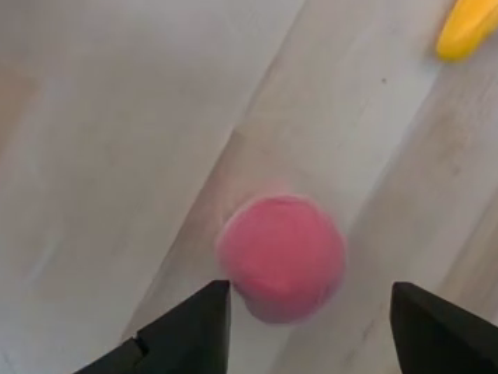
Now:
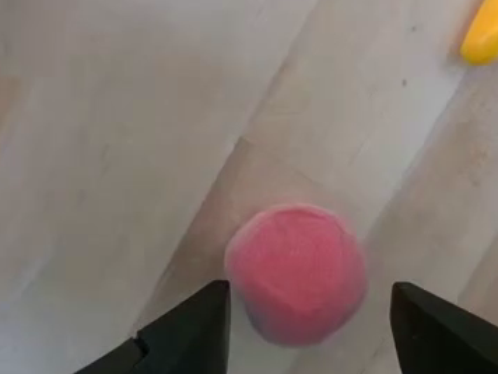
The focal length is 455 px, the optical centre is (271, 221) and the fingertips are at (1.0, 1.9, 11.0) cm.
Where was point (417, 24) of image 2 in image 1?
[396, 26]
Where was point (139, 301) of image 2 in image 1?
[140, 288]
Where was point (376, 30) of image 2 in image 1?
[358, 31]
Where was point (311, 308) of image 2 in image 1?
[297, 289]
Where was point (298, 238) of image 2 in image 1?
[286, 225]
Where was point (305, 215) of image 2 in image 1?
[292, 203]
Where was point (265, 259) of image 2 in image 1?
[255, 244]
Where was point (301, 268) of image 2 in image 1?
[288, 252]
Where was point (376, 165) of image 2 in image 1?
[360, 156]
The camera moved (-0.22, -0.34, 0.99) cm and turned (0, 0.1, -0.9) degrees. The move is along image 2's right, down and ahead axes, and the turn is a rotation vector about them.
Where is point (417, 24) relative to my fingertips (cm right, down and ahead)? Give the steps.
Match in image 1: (396, 26)
Lens distortion: small
Without the rotation = (396, 26) rotated by (0, -0.1, 0.9) degrees = (398, 28)
Parallax in x = 398 - 417 = -19 px
Pixels from centre = 398 - 271 = 127 px
Depth = (focal length * move right - pixels from centre * move ahead) / parallax = (455 * (-0.22) - 127 * 0.99) / (-19) = (-100.1 - 125.73) / (-19) = -225.83 / (-19) = 11.9 cm
Right of the camera = (x - centre x) * depth / focal length = (417 - 271) * 11.9 / 455 = 3.8 cm
Down from the camera = (y - centre y) * depth / focal length = (24 - 221) * 11.9 / 455 = -5.2 cm
Offset = (right, down, depth) - fingertips = (3.8, -5.2, 11.9) - (1.0, 1.9, 11.0) = (2.8, -7.1, 0.9) cm
Between the fingers? no
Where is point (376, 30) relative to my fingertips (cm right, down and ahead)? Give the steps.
Match in image 1: (358, 31)
Lens distortion: small
Without the rotation = (358, 31) rotated by (0, -0.1, 0.9) degrees = (360, 32)
Parallax in x = 360 - 376 = -16 px
Pixels from centre = 360 - 271 = 89 px
Depth = (focal length * move right - pixels from centre * move ahead) / parallax = (455 * (-0.22) - 89 * 0.99) / (-16) = (-100.1 - 88.11) / (-16) = -188.21 / (-16) = 11.8 cm
Right of the camera = (x - centre x) * depth / focal length = (376 - 271) * 11.8 / 455 = 2.7 cm
Down from the camera = (y - centre y) * depth / focal length = (30 - 221) * 11.8 / 455 = -5.0 cm
Offset = (right, down, depth) - fingertips = (2.7, -5.0, 11.8) - (1.0, 1.9, 11.0) = (1.7, -6.9, 0.8) cm
Between the fingers? no
